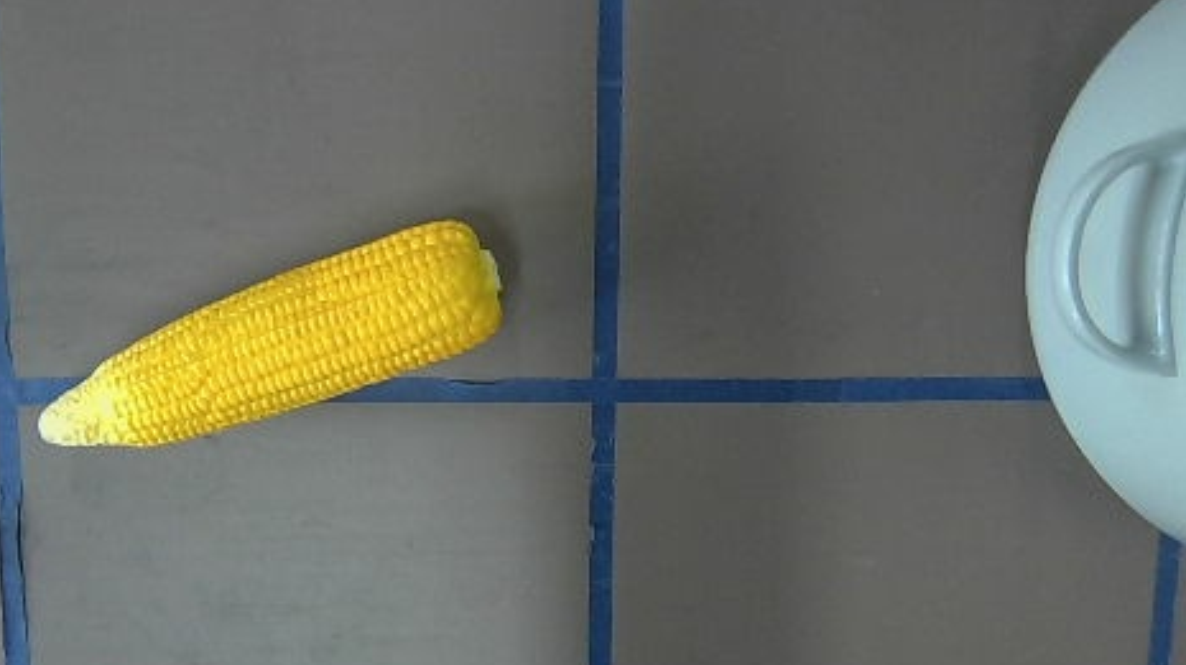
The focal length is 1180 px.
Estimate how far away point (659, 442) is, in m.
0.481
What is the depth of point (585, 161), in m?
0.463
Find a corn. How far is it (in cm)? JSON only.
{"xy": [401, 301], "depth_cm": 42.2}
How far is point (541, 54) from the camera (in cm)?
45.6
